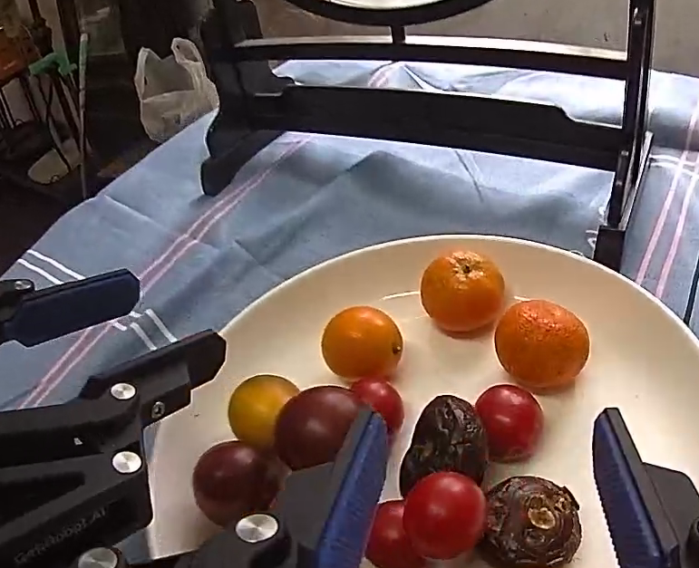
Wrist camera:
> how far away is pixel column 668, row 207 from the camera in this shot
337 mm
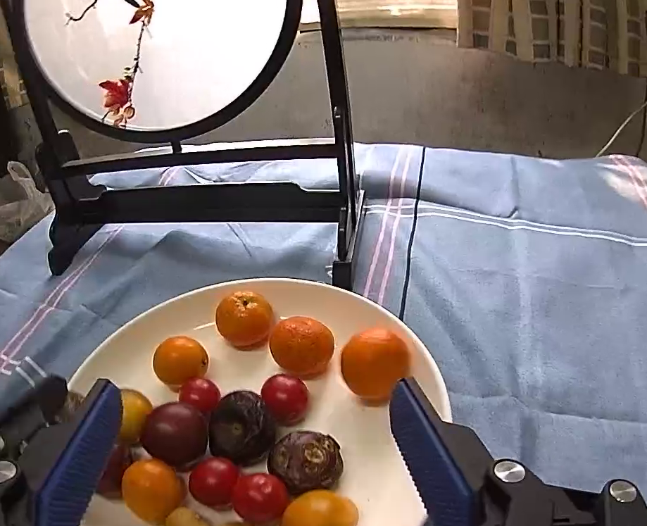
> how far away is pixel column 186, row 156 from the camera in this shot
409 mm
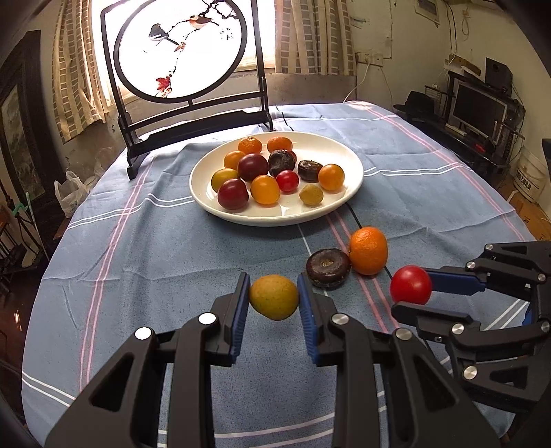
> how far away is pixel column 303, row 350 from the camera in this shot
147 mm
